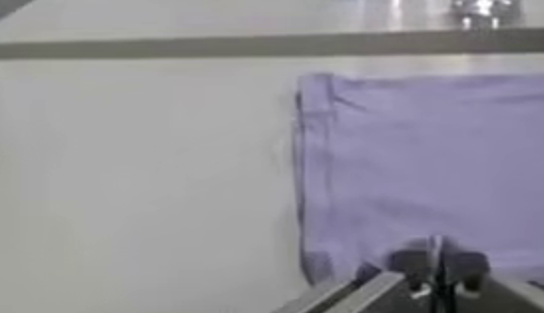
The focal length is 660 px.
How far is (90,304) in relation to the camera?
0.289 m

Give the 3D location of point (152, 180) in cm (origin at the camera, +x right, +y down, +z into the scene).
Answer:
(-6.1, 1.2, 37.1)

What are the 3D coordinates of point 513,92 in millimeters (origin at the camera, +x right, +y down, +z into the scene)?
(165, -43, 429)

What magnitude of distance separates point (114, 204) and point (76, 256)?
4.2cm

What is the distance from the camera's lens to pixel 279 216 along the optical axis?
330mm

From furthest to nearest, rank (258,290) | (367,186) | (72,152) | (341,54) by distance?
1. (341,54)
2. (72,152)
3. (367,186)
4. (258,290)

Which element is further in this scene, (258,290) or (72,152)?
(72,152)

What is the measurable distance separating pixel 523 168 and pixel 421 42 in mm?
235

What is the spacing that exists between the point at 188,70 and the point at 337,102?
133mm

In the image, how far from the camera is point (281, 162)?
376 mm

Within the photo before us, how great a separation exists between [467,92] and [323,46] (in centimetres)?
16.7

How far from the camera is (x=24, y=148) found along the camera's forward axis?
1.366 feet

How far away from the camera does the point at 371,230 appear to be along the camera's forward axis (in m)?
0.308

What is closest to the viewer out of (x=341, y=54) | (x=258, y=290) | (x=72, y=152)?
(x=258, y=290)

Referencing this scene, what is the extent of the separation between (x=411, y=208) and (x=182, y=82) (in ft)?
0.748

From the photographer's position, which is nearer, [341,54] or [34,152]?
[34,152]

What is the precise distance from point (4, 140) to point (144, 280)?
0.585 ft

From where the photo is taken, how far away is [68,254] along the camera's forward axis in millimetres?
321

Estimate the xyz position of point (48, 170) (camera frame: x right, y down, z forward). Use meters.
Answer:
(-0.120, 0.007, 0.392)

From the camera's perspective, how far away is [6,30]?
632mm

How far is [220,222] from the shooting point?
1.084 feet

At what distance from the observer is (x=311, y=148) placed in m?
0.379
